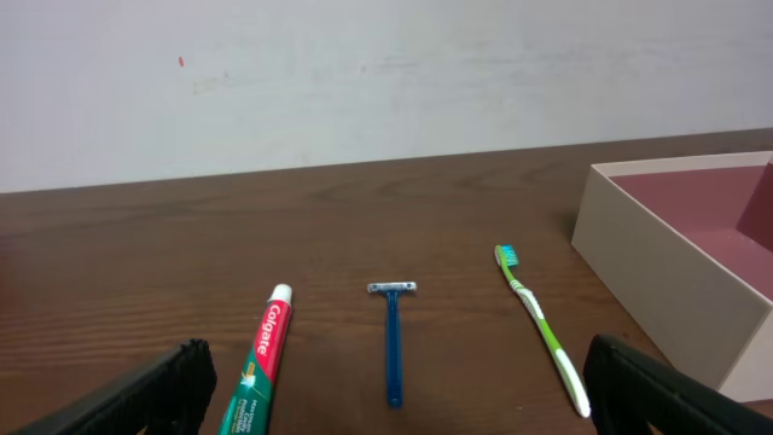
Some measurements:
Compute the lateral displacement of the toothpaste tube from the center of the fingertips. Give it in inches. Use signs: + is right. -3.6
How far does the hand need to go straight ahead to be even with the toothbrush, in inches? 10.3
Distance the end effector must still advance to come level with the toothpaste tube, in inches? 4.4
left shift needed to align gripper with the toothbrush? no
